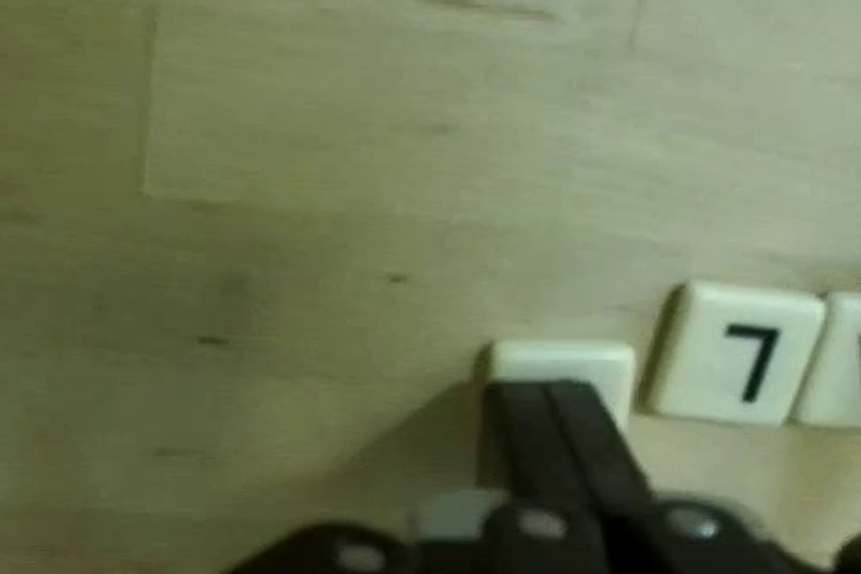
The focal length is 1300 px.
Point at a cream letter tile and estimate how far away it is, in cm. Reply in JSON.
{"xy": [566, 359], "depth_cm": 17.0}
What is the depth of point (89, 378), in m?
0.17
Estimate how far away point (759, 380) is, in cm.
17.3
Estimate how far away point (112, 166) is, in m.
0.15
